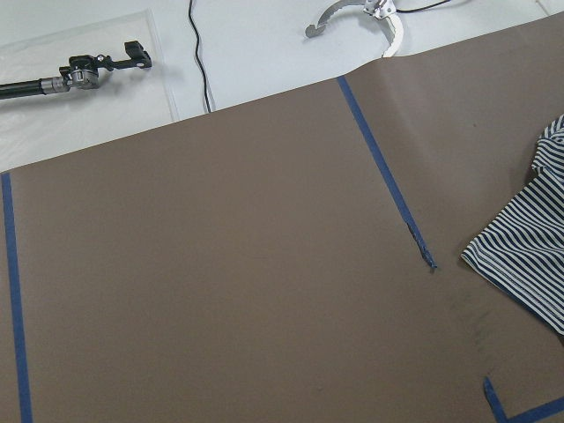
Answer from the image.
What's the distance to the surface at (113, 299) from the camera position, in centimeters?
40.7 centimeters
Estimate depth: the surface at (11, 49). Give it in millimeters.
655 millimeters
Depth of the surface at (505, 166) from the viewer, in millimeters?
452 millimeters
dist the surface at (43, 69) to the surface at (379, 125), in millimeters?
529 millimeters
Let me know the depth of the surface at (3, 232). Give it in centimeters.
43.5 centimeters
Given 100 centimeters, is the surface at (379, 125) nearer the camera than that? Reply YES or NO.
YES
